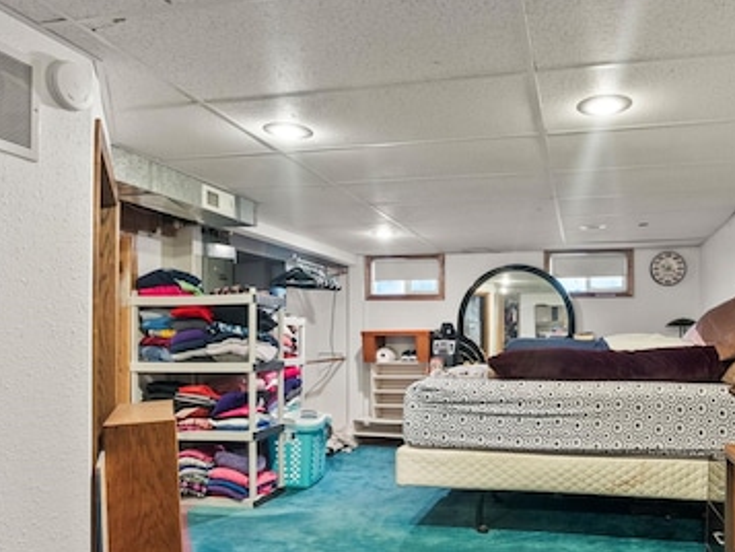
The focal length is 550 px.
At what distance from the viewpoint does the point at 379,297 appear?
609cm

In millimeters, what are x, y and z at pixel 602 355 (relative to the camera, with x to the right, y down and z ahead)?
(1339, 450, 2944)

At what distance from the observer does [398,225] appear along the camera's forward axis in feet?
14.8

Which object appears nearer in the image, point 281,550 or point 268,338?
point 281,550

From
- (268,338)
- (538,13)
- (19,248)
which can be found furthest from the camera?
(268,338)

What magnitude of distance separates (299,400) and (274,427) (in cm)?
74

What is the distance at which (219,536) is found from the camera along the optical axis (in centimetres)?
309

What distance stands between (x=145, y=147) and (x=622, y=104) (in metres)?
2.10

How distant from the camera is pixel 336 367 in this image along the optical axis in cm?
603

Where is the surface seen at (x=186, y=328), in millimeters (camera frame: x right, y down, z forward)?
(-1142, 367, 3807)

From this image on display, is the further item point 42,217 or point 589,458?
point 589,458

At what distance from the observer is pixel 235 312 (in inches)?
152

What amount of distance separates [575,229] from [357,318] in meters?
2.61

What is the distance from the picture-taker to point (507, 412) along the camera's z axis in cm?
287

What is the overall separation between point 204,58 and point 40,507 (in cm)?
144

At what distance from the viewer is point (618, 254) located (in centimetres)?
523

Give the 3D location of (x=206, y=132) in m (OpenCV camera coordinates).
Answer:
(-0.65, -0.59, 2.58)

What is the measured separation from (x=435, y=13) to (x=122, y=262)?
2.83 meters

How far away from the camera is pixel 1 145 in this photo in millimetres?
1730

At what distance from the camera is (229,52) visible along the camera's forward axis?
6.06ft

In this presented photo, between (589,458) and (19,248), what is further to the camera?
(589,458)

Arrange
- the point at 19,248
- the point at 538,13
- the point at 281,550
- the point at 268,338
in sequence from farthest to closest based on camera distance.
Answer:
1. the point at 268,338
2. the point at 281,550
3. the point at 19,248
4. the point at 538,13

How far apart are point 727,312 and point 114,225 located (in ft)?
10.7
